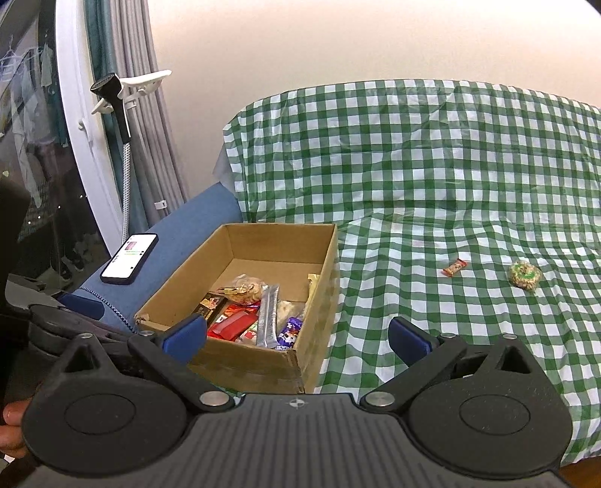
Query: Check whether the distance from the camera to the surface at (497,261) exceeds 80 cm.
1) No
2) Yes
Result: 1)
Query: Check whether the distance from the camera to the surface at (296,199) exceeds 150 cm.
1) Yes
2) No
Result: 2)
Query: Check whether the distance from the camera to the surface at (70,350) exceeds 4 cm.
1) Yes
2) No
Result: 1)
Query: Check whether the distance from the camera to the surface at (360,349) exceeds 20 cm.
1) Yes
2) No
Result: 1)
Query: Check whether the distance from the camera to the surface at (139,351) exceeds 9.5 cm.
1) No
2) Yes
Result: 1)
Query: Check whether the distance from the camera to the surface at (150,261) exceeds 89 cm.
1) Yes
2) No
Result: 2)
